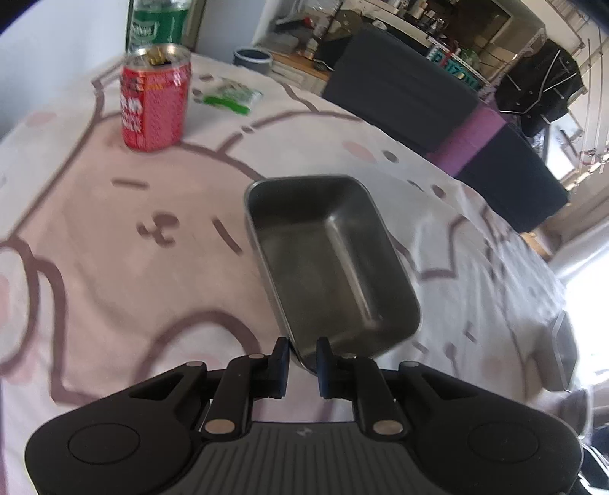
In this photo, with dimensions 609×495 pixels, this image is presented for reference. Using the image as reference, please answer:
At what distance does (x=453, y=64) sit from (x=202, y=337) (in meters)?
1.968

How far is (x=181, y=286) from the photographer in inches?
7.47

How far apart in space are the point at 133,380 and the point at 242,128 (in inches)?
10.54

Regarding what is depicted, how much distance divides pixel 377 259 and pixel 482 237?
27.3cm

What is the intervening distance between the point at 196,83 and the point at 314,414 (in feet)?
1.293

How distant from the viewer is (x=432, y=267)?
29.6 centimetres

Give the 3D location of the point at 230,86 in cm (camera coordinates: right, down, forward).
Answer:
(-9.6, -25.2, 30.3)

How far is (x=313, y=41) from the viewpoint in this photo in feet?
4.750

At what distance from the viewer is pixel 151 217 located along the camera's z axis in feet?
0.658

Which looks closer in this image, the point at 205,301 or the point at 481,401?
the point at 481,401

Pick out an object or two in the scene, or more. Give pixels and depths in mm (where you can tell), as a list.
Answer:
- tablecloth (113, 236): 182 mm
- green-labelled plastic bottle (160, 23)
- rectangular steel bowl (331, 262): 240 mm

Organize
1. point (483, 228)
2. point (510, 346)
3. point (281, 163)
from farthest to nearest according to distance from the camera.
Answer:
point (483, 228) > point (510, 346) > point (281, 163)

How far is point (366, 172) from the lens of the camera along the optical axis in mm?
321

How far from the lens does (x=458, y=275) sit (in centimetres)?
31.1

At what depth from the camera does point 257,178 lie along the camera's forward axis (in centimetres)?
25.6

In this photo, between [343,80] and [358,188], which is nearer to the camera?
[358,188]

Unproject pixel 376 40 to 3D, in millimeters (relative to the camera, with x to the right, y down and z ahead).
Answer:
(180, -588, 502)

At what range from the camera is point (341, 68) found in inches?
23.30
